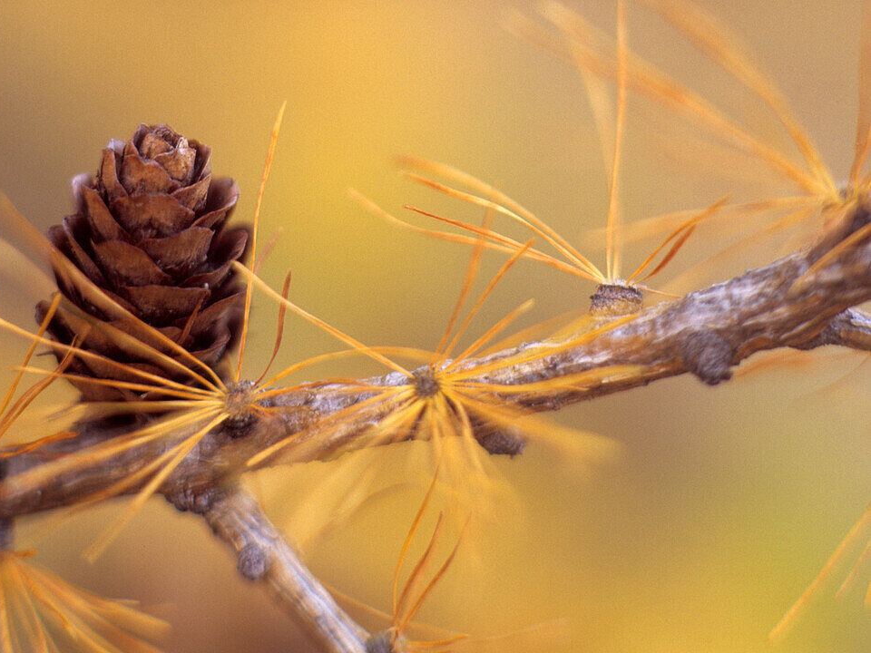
The brown cone is approximately 19 millimeters in width.
Relative to the camera, the brown cone sits at a depth of 92 millimeters.
The object referred to as the brown cone is roughly 28 millimeters long.
